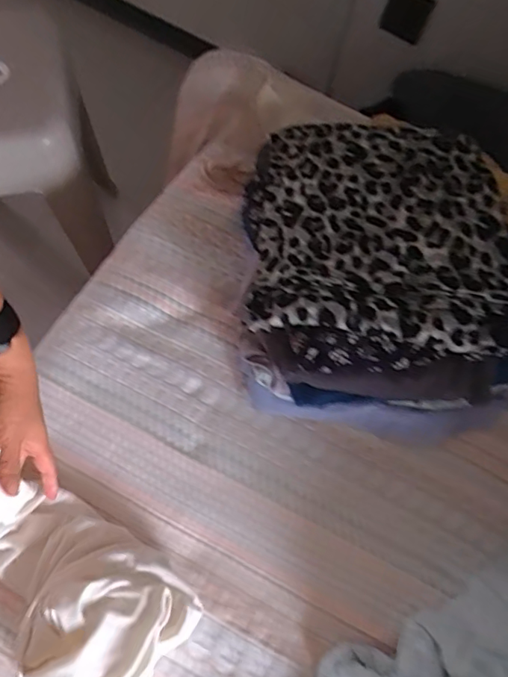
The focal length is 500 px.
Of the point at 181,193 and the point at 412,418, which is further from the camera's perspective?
the point at 181,193

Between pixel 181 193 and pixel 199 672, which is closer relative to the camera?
pixel 199 672

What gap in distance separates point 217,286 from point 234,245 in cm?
6.9

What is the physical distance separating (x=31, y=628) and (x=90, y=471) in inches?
6.63

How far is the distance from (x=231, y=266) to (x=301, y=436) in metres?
0.236

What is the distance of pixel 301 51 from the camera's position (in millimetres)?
1188

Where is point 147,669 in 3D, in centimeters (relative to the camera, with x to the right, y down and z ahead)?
(-9.9, 30.9, 43.0)

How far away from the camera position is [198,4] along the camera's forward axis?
1225 millimetres

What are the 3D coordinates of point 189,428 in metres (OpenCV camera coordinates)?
(-0.077, 0.108, 0.577)

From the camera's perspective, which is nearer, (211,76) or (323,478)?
(323,478)

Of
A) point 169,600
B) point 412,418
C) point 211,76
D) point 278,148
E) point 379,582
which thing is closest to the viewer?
point 169,600

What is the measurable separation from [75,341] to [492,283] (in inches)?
18.52

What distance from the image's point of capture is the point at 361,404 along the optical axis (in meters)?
0.579

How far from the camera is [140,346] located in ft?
2.013

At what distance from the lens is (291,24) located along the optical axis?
1.122 m

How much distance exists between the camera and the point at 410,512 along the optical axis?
22.13 inches

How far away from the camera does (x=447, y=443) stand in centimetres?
59.6

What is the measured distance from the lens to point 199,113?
0.793 m

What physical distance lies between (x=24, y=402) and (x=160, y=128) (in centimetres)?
117.8

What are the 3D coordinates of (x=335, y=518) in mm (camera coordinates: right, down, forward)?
(88, 202, 549)

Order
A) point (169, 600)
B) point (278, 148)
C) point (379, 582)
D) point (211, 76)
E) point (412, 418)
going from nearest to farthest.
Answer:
point (169, 600) → point (379, 582) → point (412, 418) → point (278, 148) → point (211, 76)

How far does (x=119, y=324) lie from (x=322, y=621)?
0.412m

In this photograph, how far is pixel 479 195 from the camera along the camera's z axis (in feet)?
1.953
